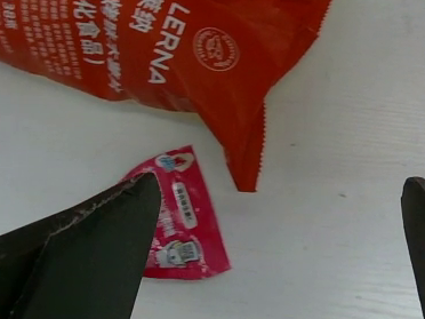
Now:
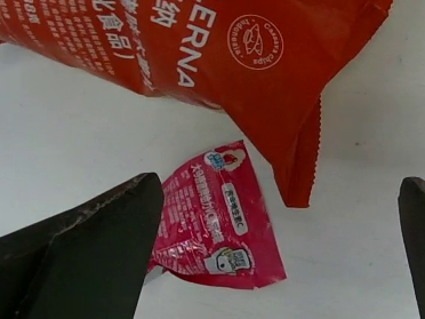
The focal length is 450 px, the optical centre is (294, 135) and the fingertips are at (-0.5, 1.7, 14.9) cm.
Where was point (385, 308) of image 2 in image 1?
[321, 287]
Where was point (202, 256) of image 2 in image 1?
[154, 249]
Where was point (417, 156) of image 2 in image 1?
[341, 152]
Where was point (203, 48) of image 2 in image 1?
[174, 51]
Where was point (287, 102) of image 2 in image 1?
[241, 99]
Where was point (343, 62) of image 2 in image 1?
[284, 70]
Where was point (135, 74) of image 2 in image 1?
[101, 79]
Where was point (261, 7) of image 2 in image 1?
[220, 22]
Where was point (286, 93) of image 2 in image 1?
[240, 91]
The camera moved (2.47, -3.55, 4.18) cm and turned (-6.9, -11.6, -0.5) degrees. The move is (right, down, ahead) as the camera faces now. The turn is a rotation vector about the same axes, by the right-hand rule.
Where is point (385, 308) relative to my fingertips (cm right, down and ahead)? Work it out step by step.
Match in image 1: (321, 287)
Lens distortion: small
Without the rotation = (321, 287) rotated by (6.9, 11.6, 0.5) degrees = (411, 233)
Shift in y = 233 - 308 = -75 px
Pixels from centre = 233 - 135 = 98 px
Depth = (focal length * move down - pixels from centre * move ahead) / shift = (450 * (-3.55) - 98 * 4.18) / (-75) = (-1597.5 - 409.64) / (-75) = -2007.14 / (-75) = 26.8 cm
Right of the camera = (x - centre x) * depth / focal length = (385 - 294) * 26.8 / 450 = 5.4 cm
Down from the camera = (y - centre y) * depth / focal length = (308 - 135) * 26.8 / 450 = 10.3 cm
From the fingertips = (right, down, depth) - fingertips = (5.4, 10.3, 26.8) - (-0.5, 1.7, 14.9) = (5.9, 8.6, 11.9) cm
Would the fingertips close on that exact spot? no
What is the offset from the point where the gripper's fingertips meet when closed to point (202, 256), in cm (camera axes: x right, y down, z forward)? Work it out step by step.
Match in image 1: (154, 249)
Lens distortion: small
Without the rotation = (154, 249) rotated by (6.9, 11.6, 0.5) degrees = (251, 188)
Shift in y = 188 - 256 = -68 px
Pixels from centre = 188 - 135 = 53 px
Depth = (focal length * move down - pixels from centre * move ahead) / shift = (450 * (-3.55) - 53 * 4.18) / (-68) = (-1597.5 - 221.54) / (-68) = -1819.04 / (-68) = 26.8 cm
Right of the camera = (x - centre x) * depth / focal length = (202 - 294) * 26.8 / 450 = -5.5 cm
Down from the camera = (y - centre y) * depth / focal length = (256 - 135) * 26.8 / 450 = 7.2 cm
From the fingertips = (right, down, depth) - fingertips = (-5.5, 7.2, 26.8) - (-0.5, 1.7, 14.9) = (-5.0, 5.5, 11.9) cm
Would the fingertips close on that exact spot? no
